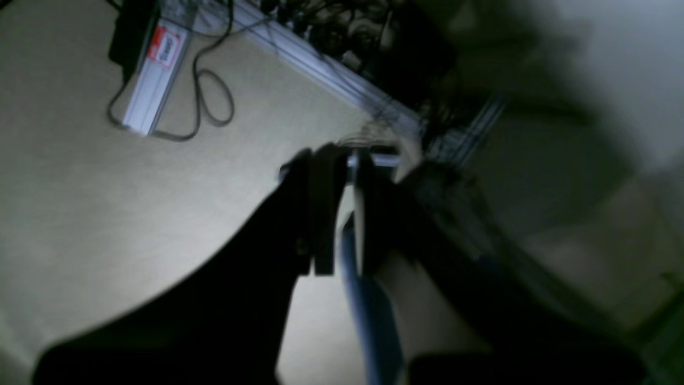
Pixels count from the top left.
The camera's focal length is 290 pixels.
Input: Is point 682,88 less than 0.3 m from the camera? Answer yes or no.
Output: yes
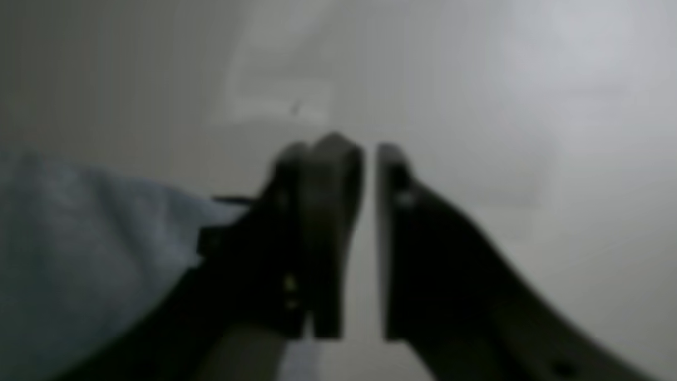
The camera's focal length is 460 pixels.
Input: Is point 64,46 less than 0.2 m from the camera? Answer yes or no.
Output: no
